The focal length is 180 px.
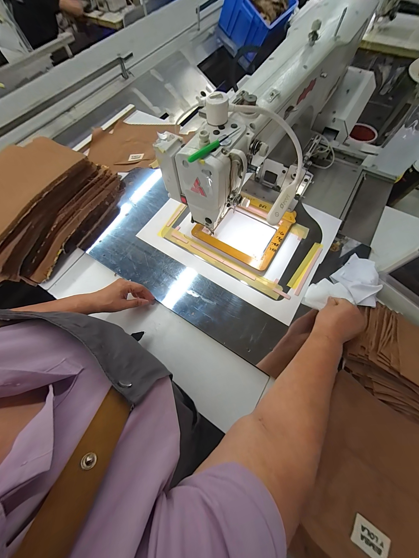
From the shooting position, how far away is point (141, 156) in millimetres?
719

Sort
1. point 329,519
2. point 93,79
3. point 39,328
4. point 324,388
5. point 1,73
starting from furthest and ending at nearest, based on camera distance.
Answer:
1. point 1,73
2. point 93,79
3. point 329,519
4. point 324,388
5. point 39,328

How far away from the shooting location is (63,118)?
2.844ft

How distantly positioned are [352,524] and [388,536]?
0.06 meters

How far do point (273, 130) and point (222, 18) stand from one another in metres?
1.63

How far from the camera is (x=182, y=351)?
463mm

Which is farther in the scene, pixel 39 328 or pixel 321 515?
pixel 321 515

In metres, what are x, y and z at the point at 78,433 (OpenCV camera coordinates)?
(-0.111, 0.131, 0.157)

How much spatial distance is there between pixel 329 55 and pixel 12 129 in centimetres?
114.7

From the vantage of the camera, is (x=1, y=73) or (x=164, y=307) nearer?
(x=164, y=307)

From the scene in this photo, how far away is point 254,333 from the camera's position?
454 mm

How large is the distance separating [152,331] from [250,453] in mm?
337

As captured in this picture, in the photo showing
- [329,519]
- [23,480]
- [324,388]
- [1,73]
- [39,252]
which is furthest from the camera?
[1,73]

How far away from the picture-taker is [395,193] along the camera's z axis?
64.8 centimetres

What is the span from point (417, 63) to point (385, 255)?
0.55 meters

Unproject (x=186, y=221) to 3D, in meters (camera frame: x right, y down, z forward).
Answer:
(-0.071, -0.181, 0.577)

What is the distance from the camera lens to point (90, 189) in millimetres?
570

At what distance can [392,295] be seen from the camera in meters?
0.45

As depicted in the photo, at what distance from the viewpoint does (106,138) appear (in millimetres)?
763

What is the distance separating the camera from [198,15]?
1127mm

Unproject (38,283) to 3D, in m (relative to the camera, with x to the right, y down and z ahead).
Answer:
(-0.486, 0.013, 0.522)

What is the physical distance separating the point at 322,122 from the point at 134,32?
4.880ft

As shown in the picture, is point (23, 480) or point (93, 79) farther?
point (93, 79)
